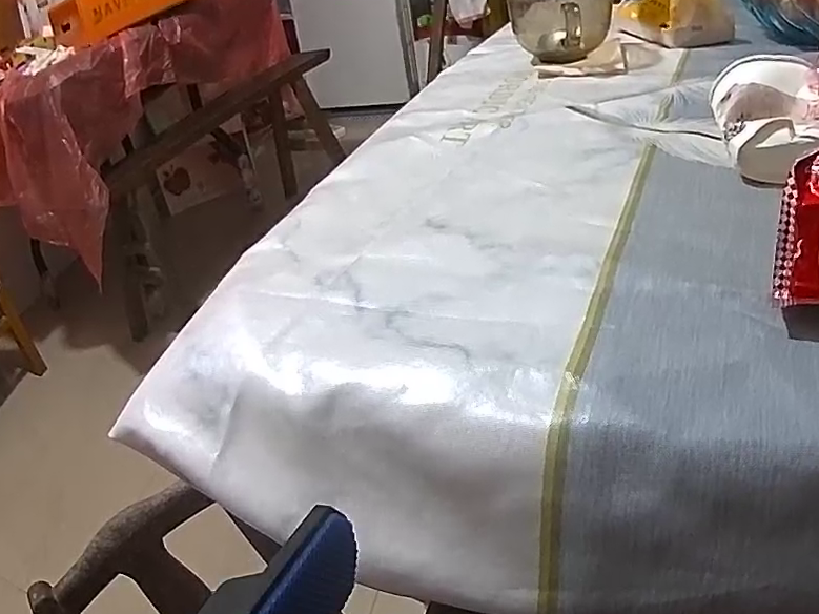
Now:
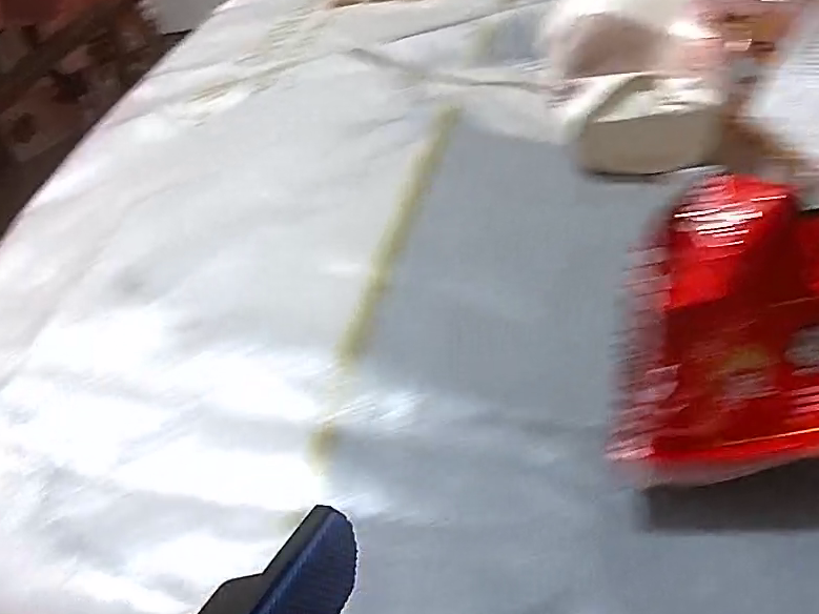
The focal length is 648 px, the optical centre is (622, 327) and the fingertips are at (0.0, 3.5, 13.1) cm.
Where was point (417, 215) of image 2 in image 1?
[640, 198]
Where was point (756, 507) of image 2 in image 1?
out of view
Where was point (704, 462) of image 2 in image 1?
out of view
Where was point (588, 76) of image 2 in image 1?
[743, 121]
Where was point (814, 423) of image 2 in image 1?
out of view
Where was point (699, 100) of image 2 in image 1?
[815, 135]
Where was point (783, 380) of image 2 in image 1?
out of view
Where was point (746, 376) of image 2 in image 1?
out of view
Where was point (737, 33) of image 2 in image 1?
out of view
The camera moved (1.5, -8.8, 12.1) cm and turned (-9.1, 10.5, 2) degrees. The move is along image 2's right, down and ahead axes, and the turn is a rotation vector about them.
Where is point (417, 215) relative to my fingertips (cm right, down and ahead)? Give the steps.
Match in image 1: (640, 198)
Lens distortion: small
Corrected for the turn = (640, 198) rotated by (9.1, -10.5, -2) degrees = (512, 85)
Disparity in y = 85 - 215 = -130 px
Pixels from centre = 85 - 327 = -242 px
Depth = (focal length * move down - pixels from centre * move ahead) / disparity = (648 * (-8.8) - (-242) * 12.1) / (-130) = (-5702.4 - (-2928.2)) / (-130) = -2774.2 / (-130) = 21.3 cm
Right of the camera ~ -7.0 cm
Down from the camera ~ -3.8 cm
From the fingertips = (right, down, depth) - fingertips = (-7.0, -3.8, 21.3) - (0.0, 3.5, 13.1) = (-7.0, -7.3, 8.2) cm
Between the fingers? no
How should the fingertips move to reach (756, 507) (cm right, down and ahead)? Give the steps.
Match in image 1: out of view, so can't triangulate
Estimated depth ~ 15.5 cm
Right of the camera ~ 3.3 cm
Down from the camera ~ 4.5 cm
From the fingertips = (right, down, depth) - fingertips = (3.3, 4.5, 15.5) - (0.0, 3.5, 13.1) = (3.3, 1.0, 2.4) cm
Between the fingers? no
